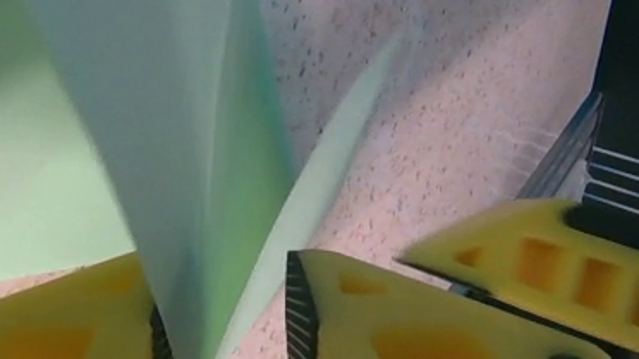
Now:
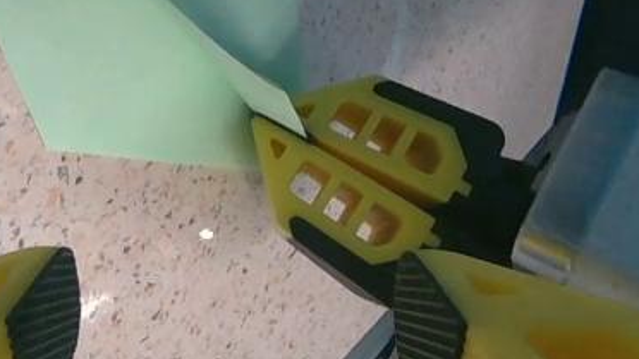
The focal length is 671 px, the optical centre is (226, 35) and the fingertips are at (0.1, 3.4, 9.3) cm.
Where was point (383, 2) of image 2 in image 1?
[381, 25]
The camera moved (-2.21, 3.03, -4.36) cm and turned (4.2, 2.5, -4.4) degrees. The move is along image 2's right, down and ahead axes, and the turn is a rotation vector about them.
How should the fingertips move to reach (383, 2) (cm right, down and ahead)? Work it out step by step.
Match in image 1: (381, 25)
Lens distortion: small
With the camera's turn undone = (381, 25) rotated by (-4.2, -2.5, 4.4) degrees = (349, 85)
Shift in y = 85 - 2 = 83 px
Pixels from centre = 85 - 35 = 50 px
Depth = (focal length × move down - pixels from centre × move ahead) / shift = (671 × 3.03 - 50 × (-4.36)) / 83 = (2033.13 - (-218)) / 83 = 2251.13 / 83 = 27.1 cm
Right of the camera = (x - centre x) × depth / focal length = (383 - 226) × 27.1 / 671 = 6.3 cm
Down from the camera = (y - centre y) × depth / focal length = (2 - 35) × 27.1 / 671 = -1.3 cm
Offset = (right, down, depth) - fingertips = (6.3, -1.3, 27.1) - (0.1, 3.4, 9.3) = (6.2, -4.7, 17.8) cm
Between the fingers? no
